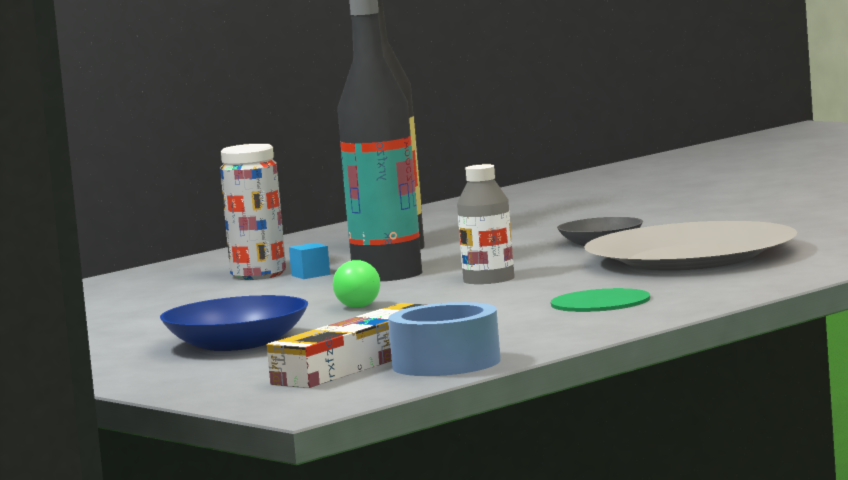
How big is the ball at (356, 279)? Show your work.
Actual span ≈ 4.8 cm
Endpoints: (356, 260), (356, 307)
Apparent span = 307 − 260 = 47 px
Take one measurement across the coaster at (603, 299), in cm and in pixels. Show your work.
Actual span ≈ 9.7 cm
Endpoints: (551, 303), (649, 296)
Apparent span = √((649 − 551)² + (303 − 296)²) = 98 px
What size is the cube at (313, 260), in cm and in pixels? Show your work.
Actual span ≈ 4.2 cm
Endpoints: (290, 262), (328, 259)
Apparent span = √((328 − 290)² + (262 − 259)²) = 38 px
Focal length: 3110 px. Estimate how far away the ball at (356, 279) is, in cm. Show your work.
Depth = focal length × actual span / apparent span = 3110 × 4.8 / 47 = 317.6 cm
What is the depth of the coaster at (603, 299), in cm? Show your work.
Depth = focal length × actual span / apparent span = 3110 × 9.7 / 98 = 307.8 cm
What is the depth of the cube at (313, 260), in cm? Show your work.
Depth = focal length × actual span / apparent span = 3110 × 4.2 / 38 = 343.7 cm
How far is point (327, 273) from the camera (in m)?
3.392
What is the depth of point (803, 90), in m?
4.296
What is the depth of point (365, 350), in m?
2.869
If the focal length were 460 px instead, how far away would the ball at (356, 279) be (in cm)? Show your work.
Depth = focal length × actual span / apparent span = 460 × 4.8 / 47 = 47.0 cm
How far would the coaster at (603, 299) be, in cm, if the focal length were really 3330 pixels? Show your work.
Depth = focal length × actual span / apparent span = 3330 × 9.7 / 98 = 329.6 cm
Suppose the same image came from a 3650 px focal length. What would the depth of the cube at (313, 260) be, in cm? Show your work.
Depth = focal length × actual span / apparent span = 3650 × 4.2 / 38 = 403.4 cm
